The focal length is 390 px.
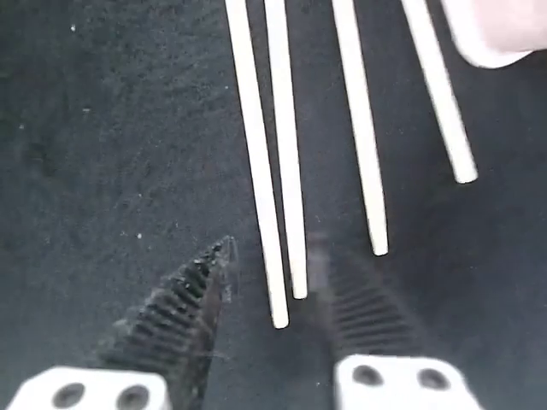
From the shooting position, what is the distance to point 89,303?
0.481 ft

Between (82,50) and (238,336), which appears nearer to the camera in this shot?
(82,50)

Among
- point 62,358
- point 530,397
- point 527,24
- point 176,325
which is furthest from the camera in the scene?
point 530,397

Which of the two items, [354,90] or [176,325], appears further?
[354,90]

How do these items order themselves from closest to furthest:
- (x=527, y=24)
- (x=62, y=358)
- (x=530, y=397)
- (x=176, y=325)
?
(x=176, y=325), (x=527, y=24), (x=62, y=358), (x=530, y=397)

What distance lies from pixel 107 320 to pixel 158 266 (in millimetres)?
29

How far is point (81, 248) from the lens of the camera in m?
0.14

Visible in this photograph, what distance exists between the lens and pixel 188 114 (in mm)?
138

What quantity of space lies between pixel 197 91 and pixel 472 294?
147 millimetres

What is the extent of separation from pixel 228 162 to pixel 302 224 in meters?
0.04

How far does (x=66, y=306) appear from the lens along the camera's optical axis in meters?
0.15

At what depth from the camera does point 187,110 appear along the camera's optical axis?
13.8 cm

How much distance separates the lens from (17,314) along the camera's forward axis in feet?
0.47

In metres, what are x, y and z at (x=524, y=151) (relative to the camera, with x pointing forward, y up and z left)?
(0.163, 0.020, -0.107)

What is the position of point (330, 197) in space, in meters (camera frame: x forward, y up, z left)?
(0.154, 0.001, -0.025)

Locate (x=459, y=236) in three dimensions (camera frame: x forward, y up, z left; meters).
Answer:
(0.168, -0.016, -0.082)

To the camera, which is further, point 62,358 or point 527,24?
point 62,358

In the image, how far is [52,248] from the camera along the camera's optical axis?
0.14m

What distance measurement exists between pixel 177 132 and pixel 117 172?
0.03m

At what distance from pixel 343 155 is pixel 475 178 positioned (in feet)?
0.19

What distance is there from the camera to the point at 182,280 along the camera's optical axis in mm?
106

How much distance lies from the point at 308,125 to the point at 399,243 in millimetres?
64

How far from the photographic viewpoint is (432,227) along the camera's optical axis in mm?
165
